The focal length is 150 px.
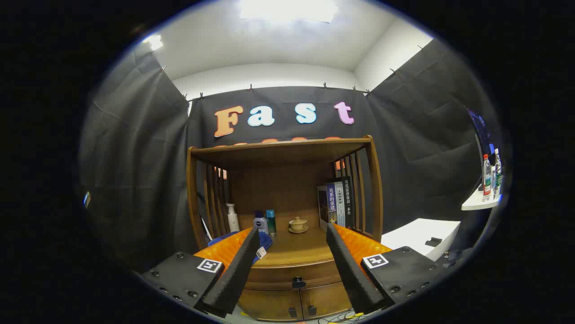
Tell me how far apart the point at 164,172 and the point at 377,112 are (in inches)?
90.73

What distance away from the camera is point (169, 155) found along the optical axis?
3.020 ft

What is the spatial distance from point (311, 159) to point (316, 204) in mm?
279

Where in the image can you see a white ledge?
[478, 203]

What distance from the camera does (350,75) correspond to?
2.238 meters

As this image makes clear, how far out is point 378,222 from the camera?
1.245ft

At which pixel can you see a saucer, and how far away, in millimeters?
(298,230), 635 millimeters

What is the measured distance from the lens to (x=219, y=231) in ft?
1.604

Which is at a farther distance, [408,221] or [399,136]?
[399,136]

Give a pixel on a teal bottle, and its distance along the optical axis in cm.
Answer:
[271, 221], 64.1 cm

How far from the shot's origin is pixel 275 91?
54.80 inches

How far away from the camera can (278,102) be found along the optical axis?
1354 millimetres

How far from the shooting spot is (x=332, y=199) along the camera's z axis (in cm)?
56.8

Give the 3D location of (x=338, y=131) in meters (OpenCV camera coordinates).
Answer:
(0.469, -0.422, 1.375)

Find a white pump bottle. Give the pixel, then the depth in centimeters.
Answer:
[232,218], 60.9 centimeters

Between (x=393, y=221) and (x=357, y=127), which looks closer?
(x=393, y=221)

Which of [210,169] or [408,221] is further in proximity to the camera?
[408,221]

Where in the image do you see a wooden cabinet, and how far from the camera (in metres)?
(287, 269), 0.337 metres

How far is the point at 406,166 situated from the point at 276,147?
1305 millimetres

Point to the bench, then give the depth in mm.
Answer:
(297, 252), 439 mm

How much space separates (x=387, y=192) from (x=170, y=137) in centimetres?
210.2

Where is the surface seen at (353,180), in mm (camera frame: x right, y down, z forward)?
(255, 57, 565)

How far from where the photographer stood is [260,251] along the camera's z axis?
1.299 feet
